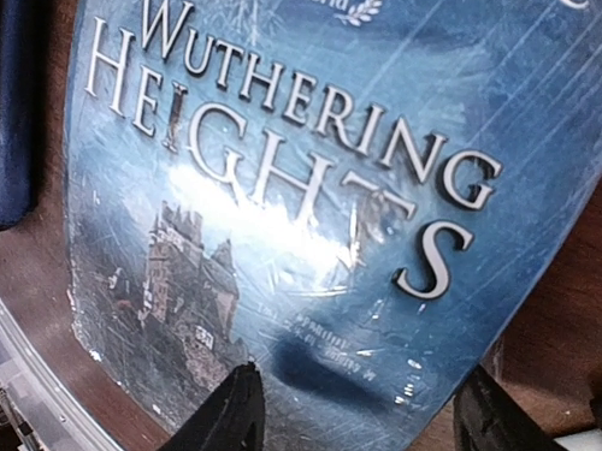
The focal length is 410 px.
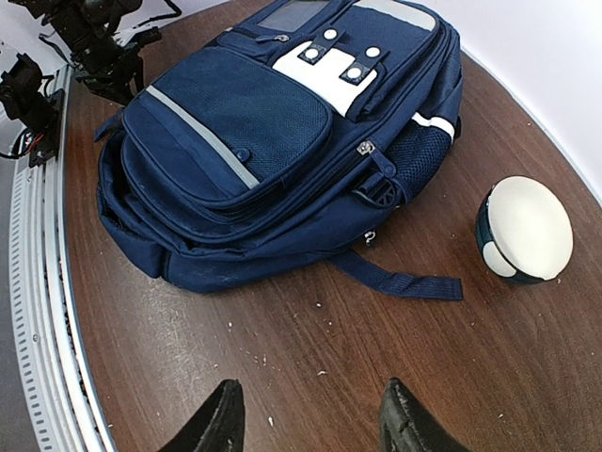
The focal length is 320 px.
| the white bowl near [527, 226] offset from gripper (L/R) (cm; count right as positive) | 22.6 |
